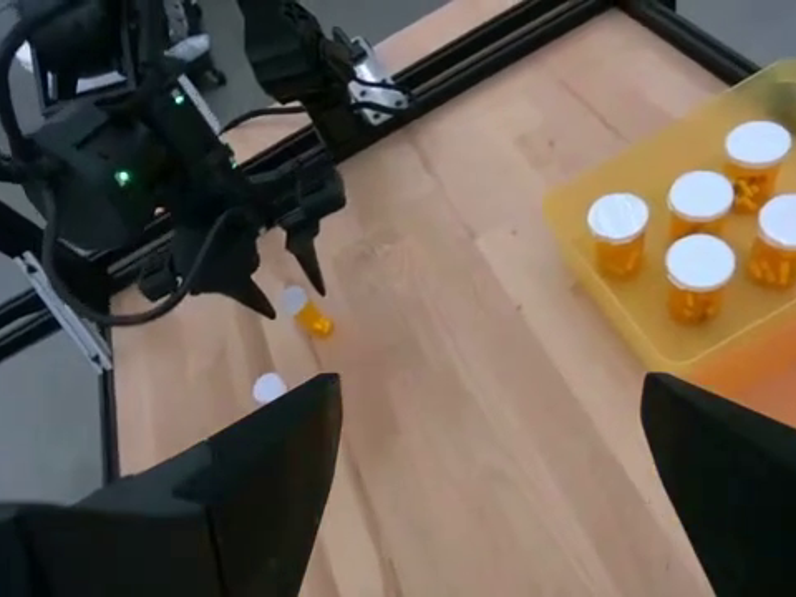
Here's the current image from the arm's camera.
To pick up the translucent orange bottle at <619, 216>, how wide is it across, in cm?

Approx. 3.8 cm

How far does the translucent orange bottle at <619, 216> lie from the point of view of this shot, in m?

Approx. 0.416 m

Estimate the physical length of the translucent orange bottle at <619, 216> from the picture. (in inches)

Approx. 2.8 in

